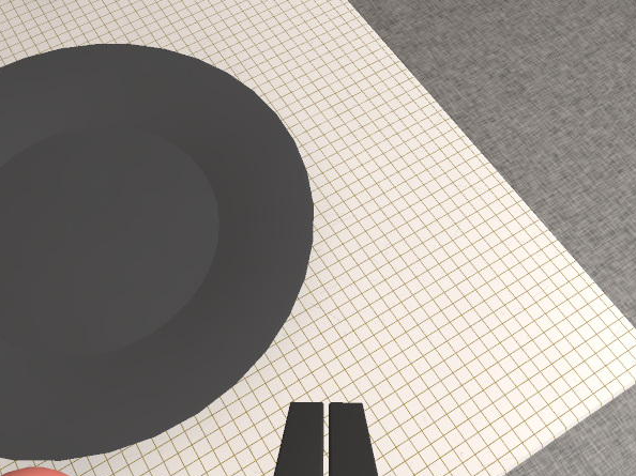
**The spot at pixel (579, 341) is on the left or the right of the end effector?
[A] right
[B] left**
A

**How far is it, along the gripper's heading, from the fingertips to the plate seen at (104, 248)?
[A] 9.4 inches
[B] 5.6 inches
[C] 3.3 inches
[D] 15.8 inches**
A

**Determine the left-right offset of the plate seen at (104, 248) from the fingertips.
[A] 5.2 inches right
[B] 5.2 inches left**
B

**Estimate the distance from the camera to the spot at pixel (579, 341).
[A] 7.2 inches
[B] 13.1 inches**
B

